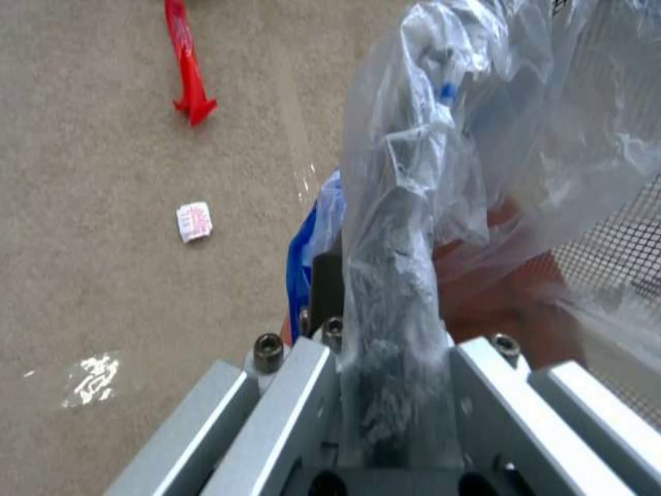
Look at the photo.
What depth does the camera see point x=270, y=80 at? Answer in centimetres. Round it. 68cm
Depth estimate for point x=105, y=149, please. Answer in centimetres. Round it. 50cm
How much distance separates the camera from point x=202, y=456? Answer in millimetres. 71mm
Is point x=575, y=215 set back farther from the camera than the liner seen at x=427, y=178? yes
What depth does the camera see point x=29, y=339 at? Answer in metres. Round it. 0.39m
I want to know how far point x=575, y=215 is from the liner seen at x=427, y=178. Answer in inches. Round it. 4in
